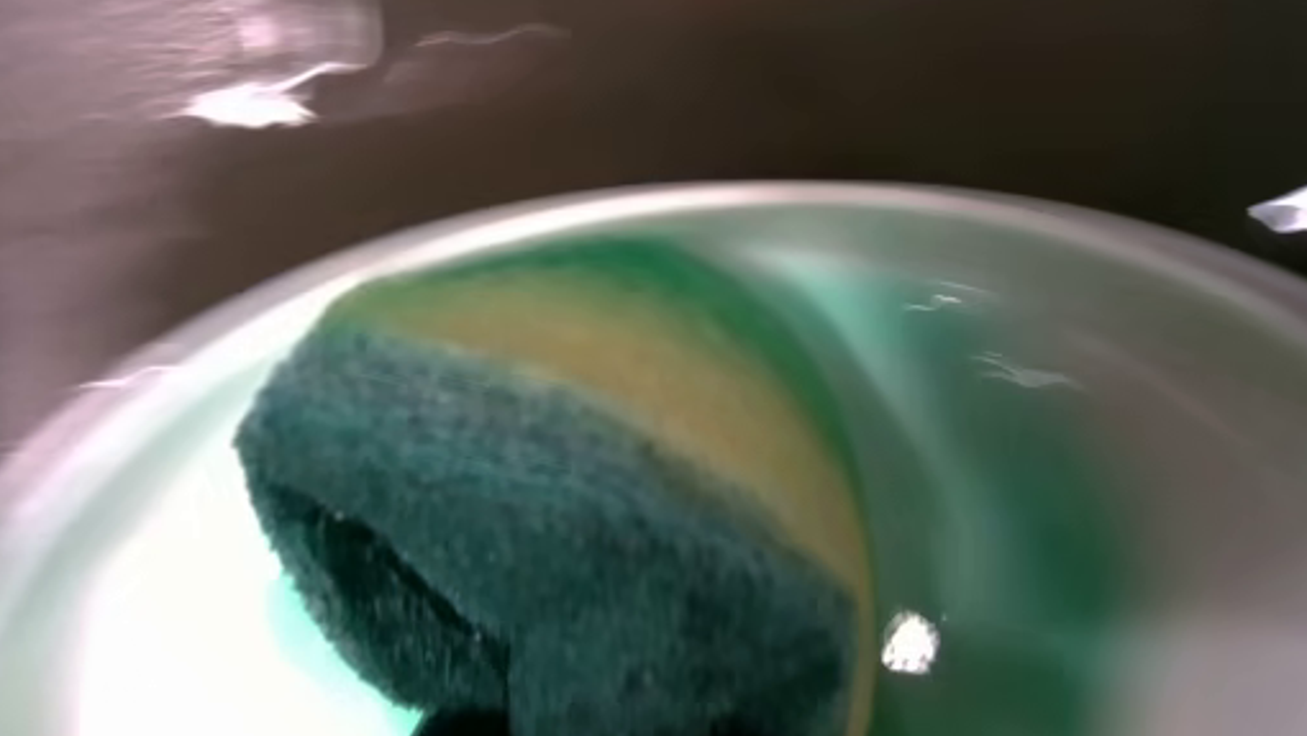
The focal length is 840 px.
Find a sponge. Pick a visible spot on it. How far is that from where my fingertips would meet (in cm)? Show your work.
Where the fingertips would meet: pixel (566, 640), depth: about 9.5 cm
Sponge: pixel (539, 442), depth: about 7.0 cm
Ahead = object depth - fingertip depth = 7.0 - 9.5 = -2.5 cm
Right of the fingertips: about -0.2 cm
Down from the fingertips: about -2.6 cm
Total distance = sqrt(ahead^2 + right^2 + down^2) = sqrt((-2.5)^2 + (-0.2)^2 + (-2.6)^2) = 3.6 cm
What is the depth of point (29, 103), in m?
0.08
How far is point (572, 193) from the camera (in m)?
0.09
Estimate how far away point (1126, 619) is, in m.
0.10
